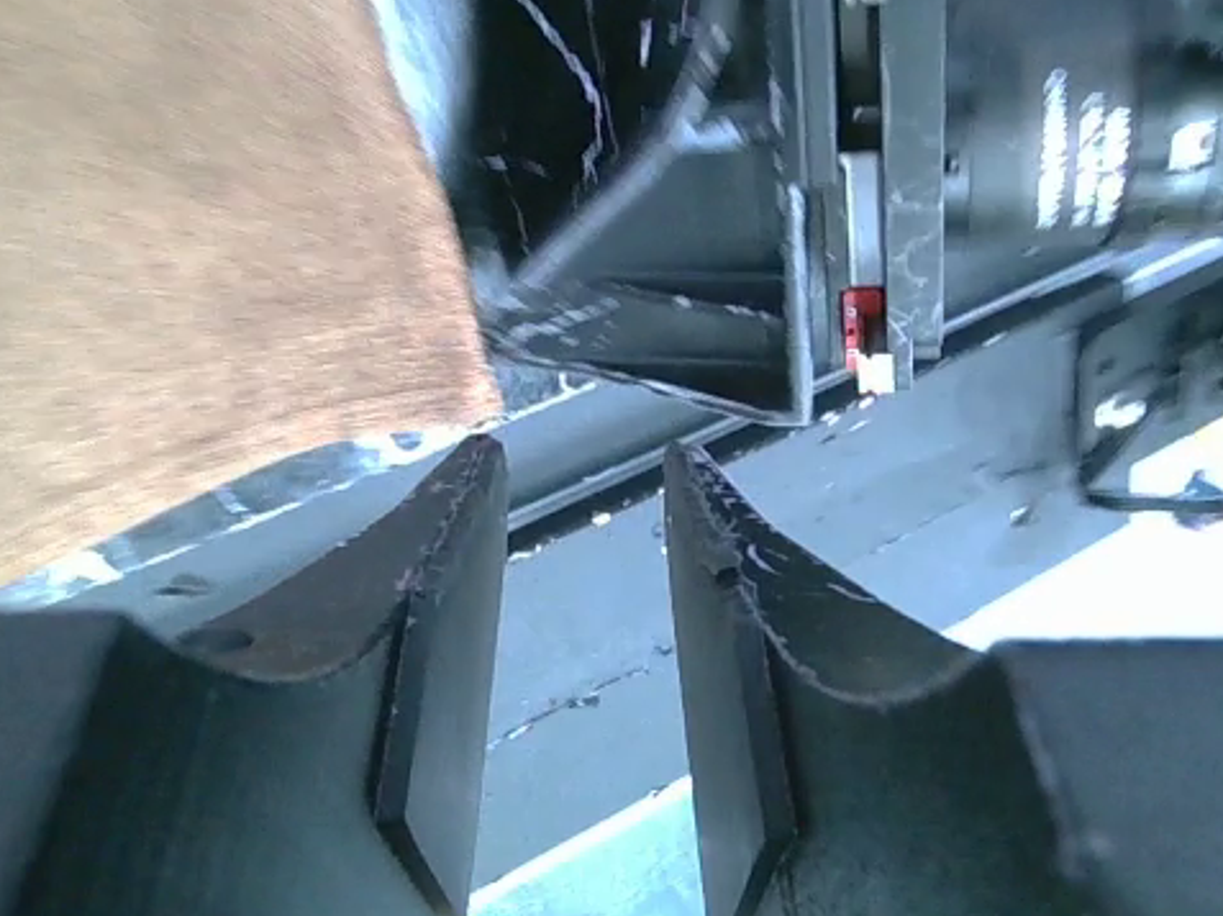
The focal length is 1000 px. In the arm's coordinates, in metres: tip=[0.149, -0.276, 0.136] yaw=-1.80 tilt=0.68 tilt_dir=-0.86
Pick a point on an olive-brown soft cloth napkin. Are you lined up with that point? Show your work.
Olive-brown soft cloth napkin: pixel (119, 245)
Spot straight below the gripper: (383, 266)
Gap right in the picture ≈ -0.060 m
Gap up in the picture ≈ 0.011 m
Picture right, in the arm's axes = (cos(yaw), sin(yaw)) = (cos(-1.80), sin(-1.80)) = (-0.227, -0.974)
Picture up, in the arm's axes = (-sin(yaw), cos(yaw)) = (0.974, -0.227)
Move = gap right × picture right + gap up × picture up = -0.060 × (-0.227, -0.974) + 0.011 × (0.974, -0.227) = (0.024, 0.056) m
New position = tip + move = (0.149, -0.276) + (0.024, 0.056) = (0.173, -0.220) m
Distance to move = √(0.024² + 0.056²) = 0.061 m
Lined up (within 0.02 m)? 0.061 ≥ 0.02, so no
